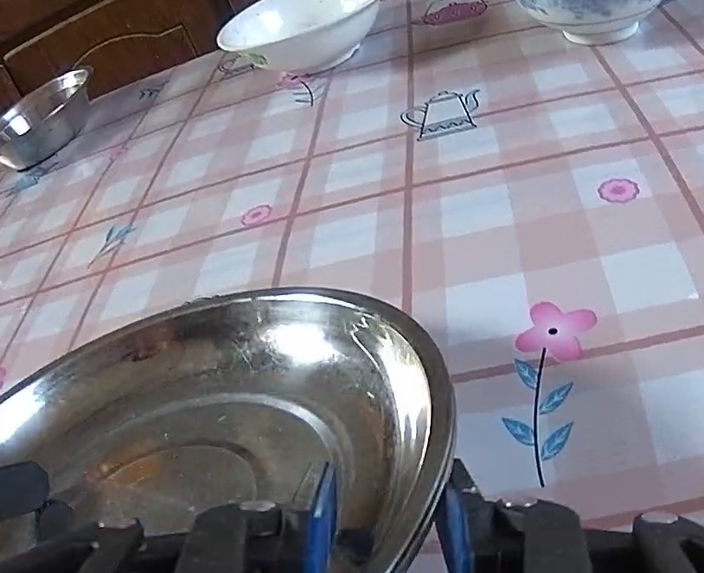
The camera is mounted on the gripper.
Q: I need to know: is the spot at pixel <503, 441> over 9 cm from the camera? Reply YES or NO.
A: YES.
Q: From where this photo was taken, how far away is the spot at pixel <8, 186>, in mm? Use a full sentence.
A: In this image, the depth of the spot at pixel <8, 186> is roughly 613 mm.
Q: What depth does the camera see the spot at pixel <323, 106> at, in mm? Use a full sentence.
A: In camera coordinates, the spot at pixel <323, 106> has a depth of 463 mm.
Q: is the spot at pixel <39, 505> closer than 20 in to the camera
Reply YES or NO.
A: YES.
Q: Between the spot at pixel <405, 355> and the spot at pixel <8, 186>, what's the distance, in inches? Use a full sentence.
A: The distance separating the spot at pixel <405, 355> and the spot at pixel <8, 186> is roughly 23.5 in.
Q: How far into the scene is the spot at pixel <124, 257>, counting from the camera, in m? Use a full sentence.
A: In camera coordinates, the spot at pixel <124, 257> has a depth of 0.400 m.
